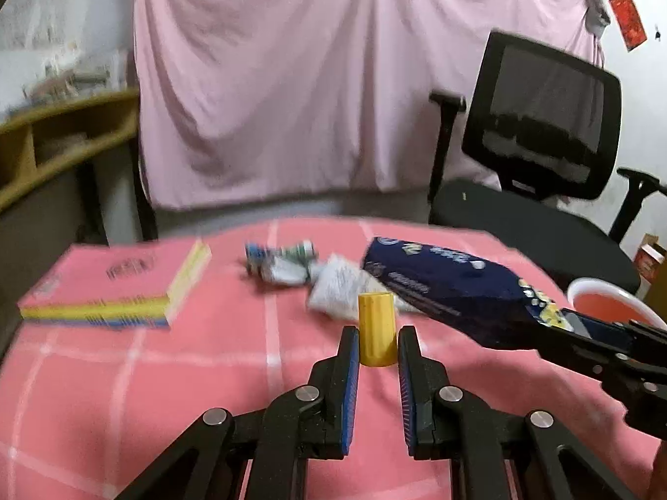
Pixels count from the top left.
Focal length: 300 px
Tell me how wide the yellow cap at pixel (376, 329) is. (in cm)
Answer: Looks like 1.4 cm.
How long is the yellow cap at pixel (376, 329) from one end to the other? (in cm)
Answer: My estimate is 2.9 cm.
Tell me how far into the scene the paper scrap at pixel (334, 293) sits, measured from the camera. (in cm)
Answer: It's 23.1 cm away.
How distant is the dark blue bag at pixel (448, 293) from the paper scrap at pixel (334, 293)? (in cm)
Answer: 10.4 cm
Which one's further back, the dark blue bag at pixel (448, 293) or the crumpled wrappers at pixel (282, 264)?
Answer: That's the crumpled wrappers.
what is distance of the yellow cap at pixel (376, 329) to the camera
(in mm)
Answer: Maybe 112 mm.
